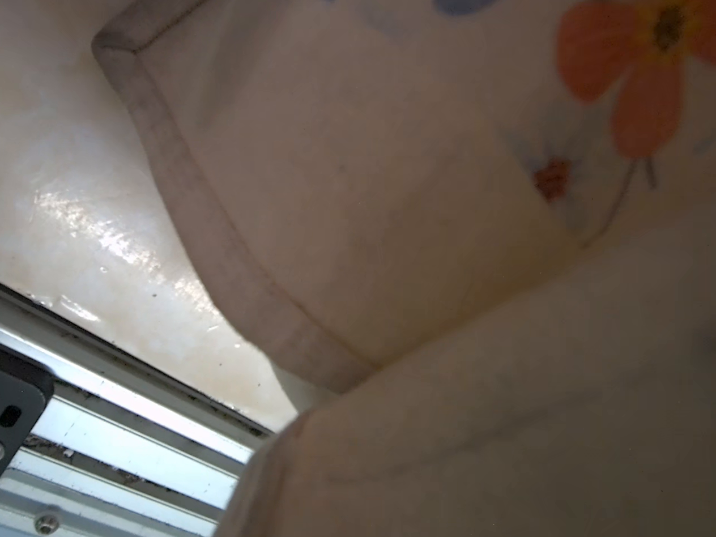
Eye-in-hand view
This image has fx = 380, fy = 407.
distance camera to the surface at <153, 214> (cm) = 14.4
the surface at <115, 223> distance from viewpoint (cm) = 14.0
the surface at <209, 519> depth (from camera) (cm) = 20.2
direct distance the surface at <5, 271>–the surface at <153, 214> (cm) = 6.0
the surface at <243, 411> depth (from camera) (cm) = 18.9
closest between the surface at <5, 271> and the surface at <71, 484> = surface at <5, 271>
